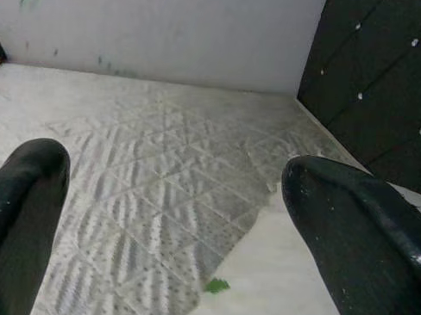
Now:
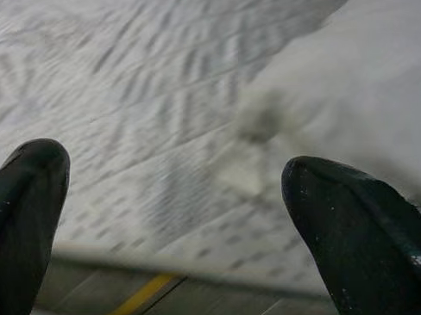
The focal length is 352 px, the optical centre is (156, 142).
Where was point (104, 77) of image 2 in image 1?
hidden
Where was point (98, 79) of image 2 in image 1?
hidden
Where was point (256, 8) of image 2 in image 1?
[178, 176]
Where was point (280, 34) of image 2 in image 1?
[197, 215]
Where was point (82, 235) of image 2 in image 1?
out of view
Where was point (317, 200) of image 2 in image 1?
on the gripper
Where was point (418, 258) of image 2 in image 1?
on the gripper
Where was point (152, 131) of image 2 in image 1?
out of view
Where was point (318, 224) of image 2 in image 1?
on the gripper
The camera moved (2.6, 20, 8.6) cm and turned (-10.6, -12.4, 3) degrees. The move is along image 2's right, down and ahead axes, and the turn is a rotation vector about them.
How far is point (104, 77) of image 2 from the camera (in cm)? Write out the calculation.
Same point in image 1: hidden, so can't triangulate
Depth by eye ≈ 52.6 cm
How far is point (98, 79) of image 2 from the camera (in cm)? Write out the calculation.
Same point in image 1: hidden, so can't triangulate
Depth by eye ≈ 52.5 cm
